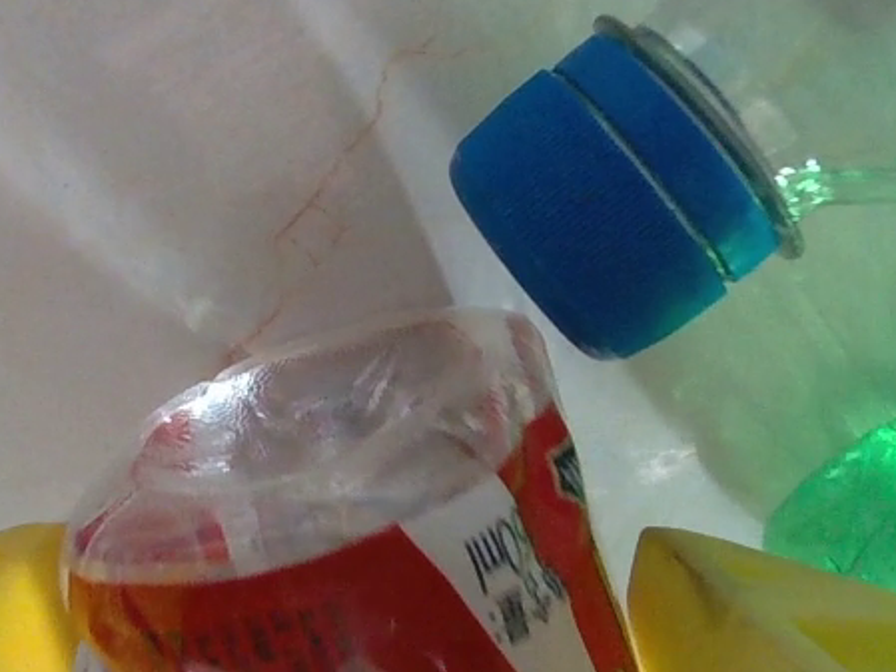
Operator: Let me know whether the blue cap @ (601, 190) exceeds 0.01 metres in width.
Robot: yes
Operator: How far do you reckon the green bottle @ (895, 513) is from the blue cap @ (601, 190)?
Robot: Just about 7.8 centimetres.
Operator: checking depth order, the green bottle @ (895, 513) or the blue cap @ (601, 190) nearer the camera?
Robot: The blue cap, it seems.
